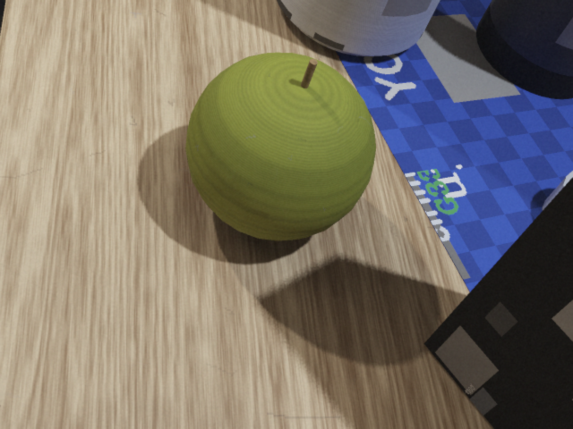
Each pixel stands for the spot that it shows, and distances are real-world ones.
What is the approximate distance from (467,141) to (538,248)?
0.129 meters

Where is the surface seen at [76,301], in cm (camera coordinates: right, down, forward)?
(-6.6, 2.7, 23.7)

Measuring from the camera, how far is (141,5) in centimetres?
32.5

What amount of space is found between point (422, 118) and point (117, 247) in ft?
0.482

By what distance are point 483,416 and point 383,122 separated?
129 millimetres

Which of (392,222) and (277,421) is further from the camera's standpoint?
(392,222)

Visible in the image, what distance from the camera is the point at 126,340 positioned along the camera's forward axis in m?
0.234

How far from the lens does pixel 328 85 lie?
238 millimetres

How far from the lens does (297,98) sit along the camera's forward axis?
0.757 feet

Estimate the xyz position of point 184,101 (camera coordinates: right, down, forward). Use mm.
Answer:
(-40, -45, 299)

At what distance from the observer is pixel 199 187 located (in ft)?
0.810

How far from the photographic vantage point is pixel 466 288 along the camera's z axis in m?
0.280

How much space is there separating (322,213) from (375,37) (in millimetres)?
118

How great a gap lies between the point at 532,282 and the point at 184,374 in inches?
4.18

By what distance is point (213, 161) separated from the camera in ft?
0.767

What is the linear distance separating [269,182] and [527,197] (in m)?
0.137

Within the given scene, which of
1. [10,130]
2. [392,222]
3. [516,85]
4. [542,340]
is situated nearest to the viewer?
[542,340]

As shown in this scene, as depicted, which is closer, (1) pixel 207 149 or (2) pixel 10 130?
(1) pixel 207 149

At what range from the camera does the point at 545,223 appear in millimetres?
199

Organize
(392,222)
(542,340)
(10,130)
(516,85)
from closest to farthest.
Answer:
(542,340), (10,130), (392,222), (516,85)

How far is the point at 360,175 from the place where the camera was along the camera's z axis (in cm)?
24.1

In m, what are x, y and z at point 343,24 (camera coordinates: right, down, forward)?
(0.024, -0.080, 0.320)
